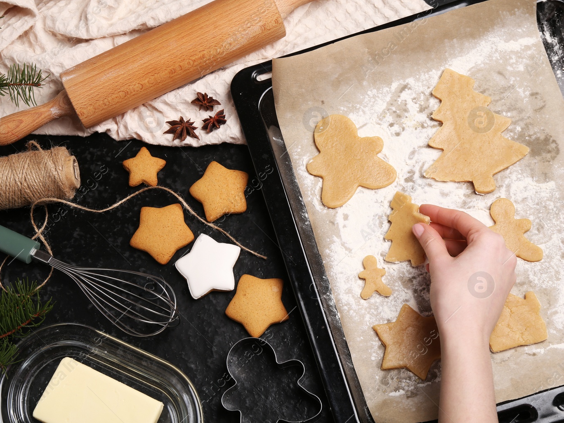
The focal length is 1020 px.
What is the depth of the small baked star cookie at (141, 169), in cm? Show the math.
Edges: (122, 164), (165, 164)
Actual size ≈ 4.2 cm
Size in pixels = 165 − 122 = 43 px
Distance from the camera = focal length × actual size / size in pixels = 1020 × 4.2 / 43 = 99.6 cm
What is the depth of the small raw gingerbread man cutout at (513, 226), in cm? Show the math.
Edges: (490, 206), (542, 257)
Actual size ≈ 6.8 cm
Size in pixels = √((542 − 490)² + (257 − 206)²) = 73 px
Distance from the camera = focal length × actual size / size in pixels = 1020 × 6.8 / 73 = 95.0 cm
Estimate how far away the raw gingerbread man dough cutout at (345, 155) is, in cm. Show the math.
Edges: (319, 120), (351, 197)
Actual size ≈ 7.9 cm
Size in pixels = √((351 − 319)² + (197 − 120)²) = 83 px
Distance from the camera = focal length × actual size / size in pixels = 1020 × 7.9 / 83 = 97.1 cm
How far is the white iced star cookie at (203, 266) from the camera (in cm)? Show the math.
Edges: (174, 263), (235, 263)
Actual size ≈ 5.8 cm
Size in pixels = 235 − 174 = 61 px
Distance from the camera = focal length × actual size / size in pixels = 1020 × 5.8 / 61 = 97.0 cm
